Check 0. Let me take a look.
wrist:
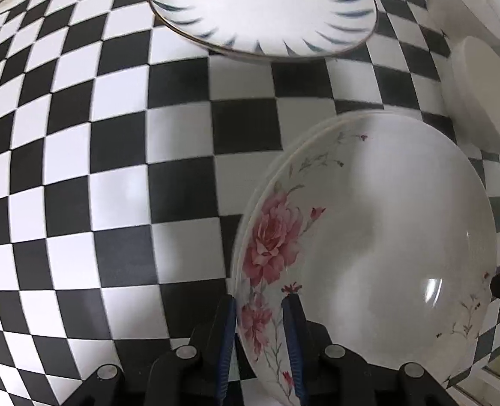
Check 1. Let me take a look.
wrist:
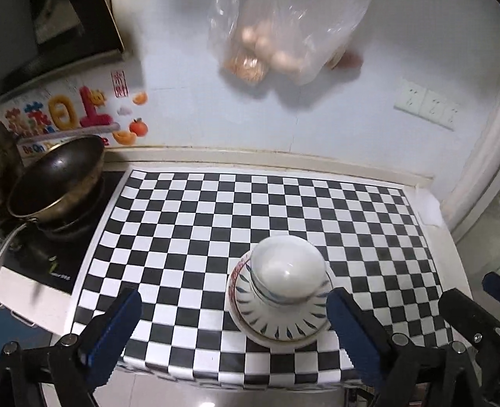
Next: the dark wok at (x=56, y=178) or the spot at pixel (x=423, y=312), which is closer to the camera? spot at pixel (x=423, y=312)
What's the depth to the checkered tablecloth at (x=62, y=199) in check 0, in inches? 6.1
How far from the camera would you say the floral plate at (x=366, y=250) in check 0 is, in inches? 6.7
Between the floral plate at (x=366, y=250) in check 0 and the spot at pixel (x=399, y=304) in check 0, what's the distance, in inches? 2.2
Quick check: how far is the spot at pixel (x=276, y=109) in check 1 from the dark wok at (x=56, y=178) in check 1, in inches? 27.9
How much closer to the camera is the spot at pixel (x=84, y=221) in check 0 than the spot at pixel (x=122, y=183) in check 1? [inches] 19.3
